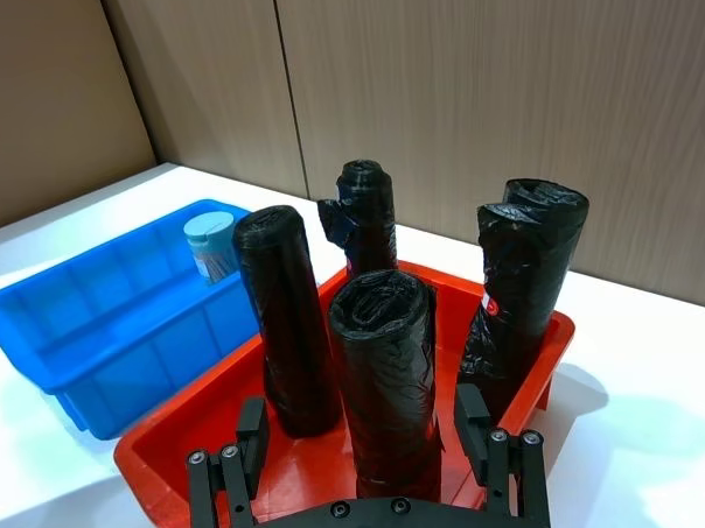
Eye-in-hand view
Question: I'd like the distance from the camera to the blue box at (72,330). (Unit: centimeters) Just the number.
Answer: 45.5

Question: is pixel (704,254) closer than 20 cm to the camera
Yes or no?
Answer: no

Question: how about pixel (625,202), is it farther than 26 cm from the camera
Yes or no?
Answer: yes

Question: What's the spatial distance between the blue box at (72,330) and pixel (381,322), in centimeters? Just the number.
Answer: 40.1

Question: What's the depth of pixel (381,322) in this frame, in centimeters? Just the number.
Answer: 18.2

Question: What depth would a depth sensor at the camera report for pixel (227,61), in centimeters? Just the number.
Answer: 64.8

